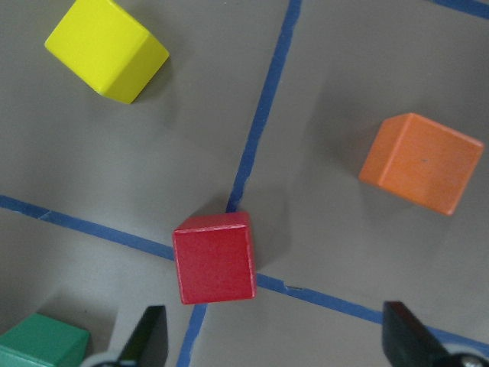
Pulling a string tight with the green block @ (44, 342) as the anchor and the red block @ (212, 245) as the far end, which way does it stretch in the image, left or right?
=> right
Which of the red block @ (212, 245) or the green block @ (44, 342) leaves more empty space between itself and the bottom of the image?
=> the red block
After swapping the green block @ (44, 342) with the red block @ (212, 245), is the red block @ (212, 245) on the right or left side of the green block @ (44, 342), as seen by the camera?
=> left
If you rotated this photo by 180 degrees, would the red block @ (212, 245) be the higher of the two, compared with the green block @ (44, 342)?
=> no
